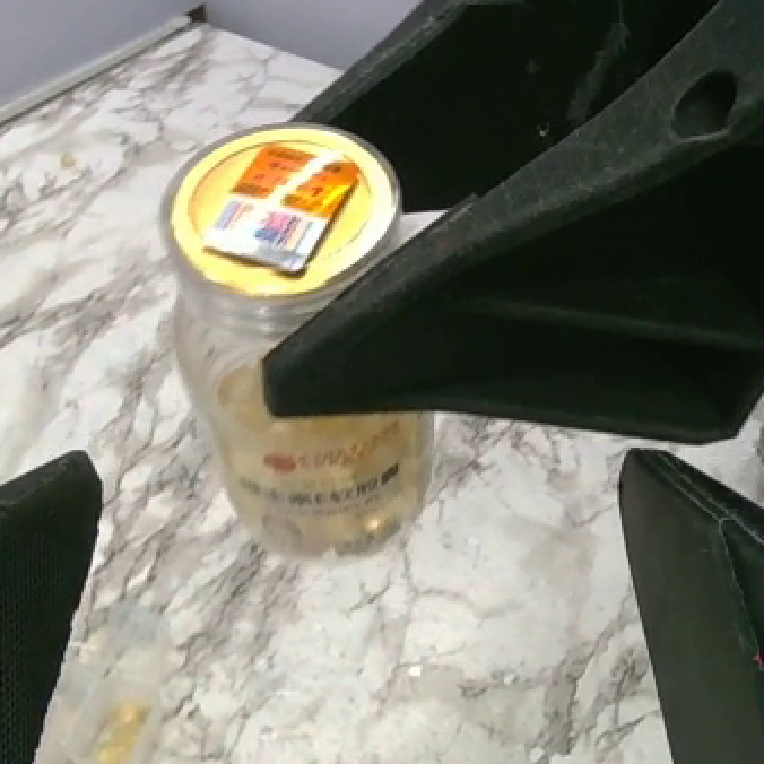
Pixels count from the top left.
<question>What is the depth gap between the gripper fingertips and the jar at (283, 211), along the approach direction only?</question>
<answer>1 in</answer>
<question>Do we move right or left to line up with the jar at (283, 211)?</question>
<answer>left</answer>
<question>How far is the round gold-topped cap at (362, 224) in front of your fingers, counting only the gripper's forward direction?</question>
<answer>1 in</answer>
